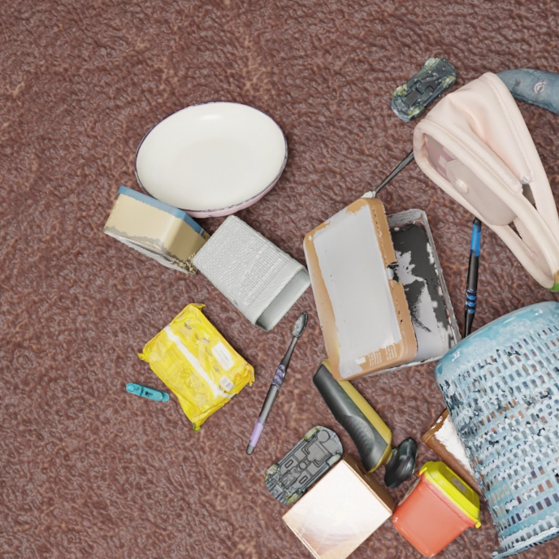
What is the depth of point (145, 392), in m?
0.94
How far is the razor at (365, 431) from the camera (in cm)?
87.3
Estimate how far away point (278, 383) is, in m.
0.91
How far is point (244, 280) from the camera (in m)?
0.86
